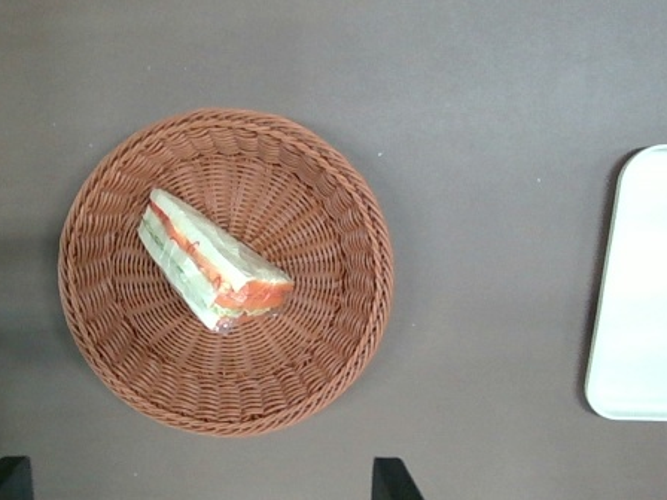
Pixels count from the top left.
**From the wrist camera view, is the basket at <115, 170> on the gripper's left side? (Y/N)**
Y.

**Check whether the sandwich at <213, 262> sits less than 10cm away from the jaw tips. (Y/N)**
N.

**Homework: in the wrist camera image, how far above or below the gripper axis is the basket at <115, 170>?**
Up by 9.1cm.

